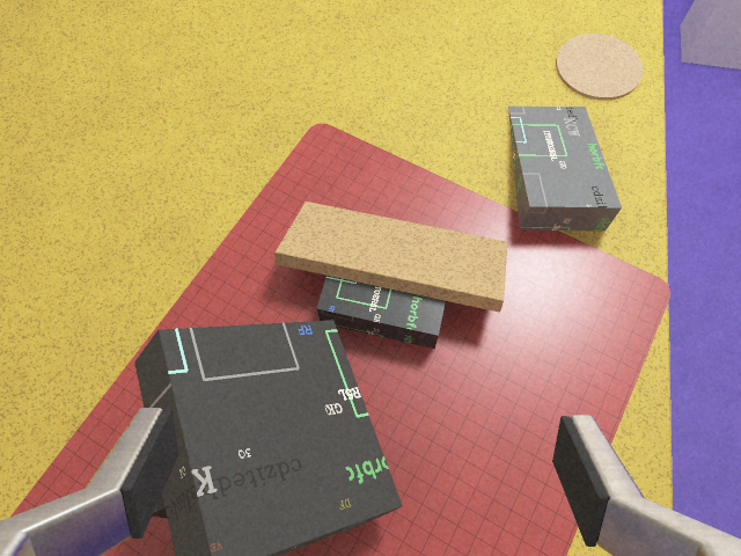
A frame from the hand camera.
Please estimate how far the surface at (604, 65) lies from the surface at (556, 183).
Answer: 0.178 meters
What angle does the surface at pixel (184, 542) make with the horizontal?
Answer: 51°
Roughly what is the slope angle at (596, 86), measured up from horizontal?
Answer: 0°
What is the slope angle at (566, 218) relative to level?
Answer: 90°
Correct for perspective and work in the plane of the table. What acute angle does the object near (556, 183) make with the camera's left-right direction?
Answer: 88°
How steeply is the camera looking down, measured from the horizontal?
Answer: 65°
